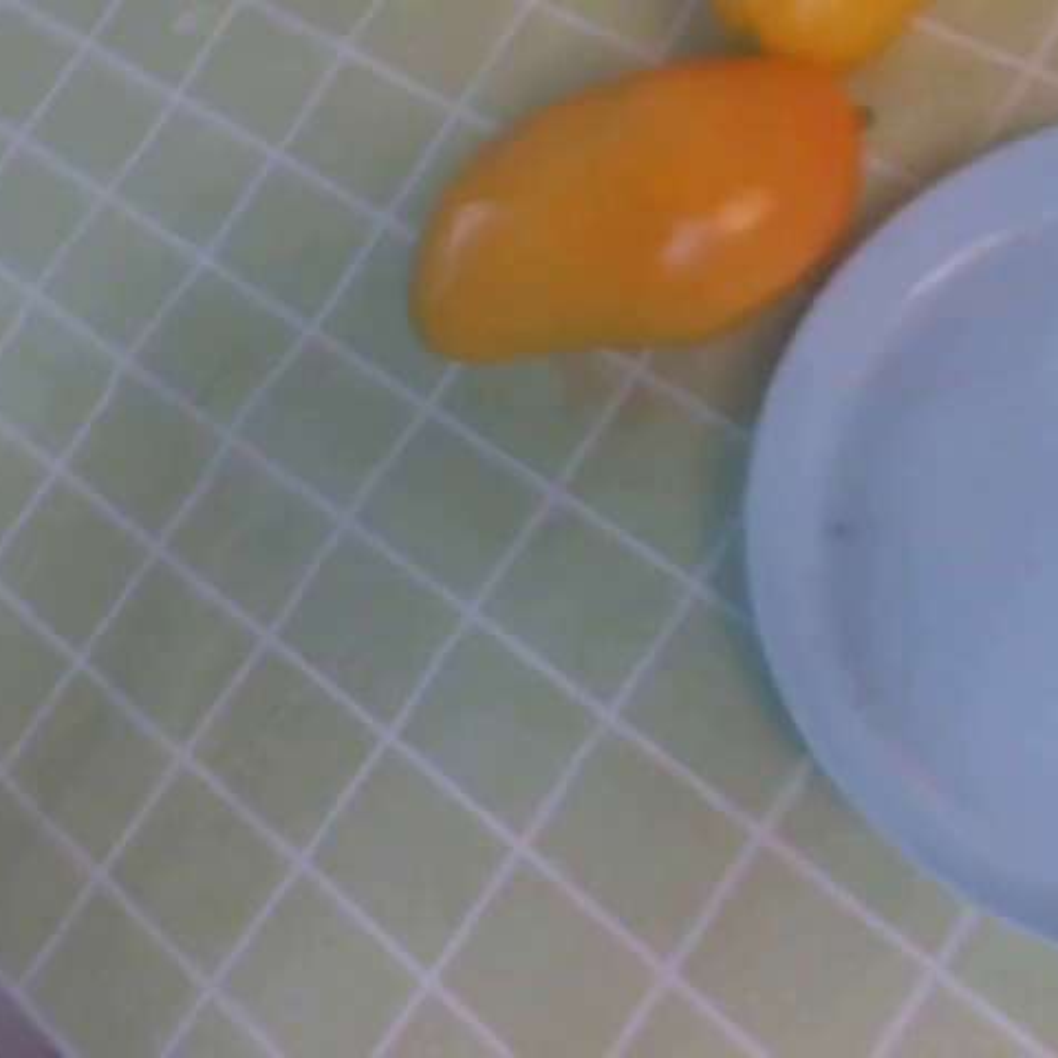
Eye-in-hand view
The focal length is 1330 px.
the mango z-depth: 0.318 m
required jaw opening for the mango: 0.065 m
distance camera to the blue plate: 0.319 m
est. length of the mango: 0.109 m
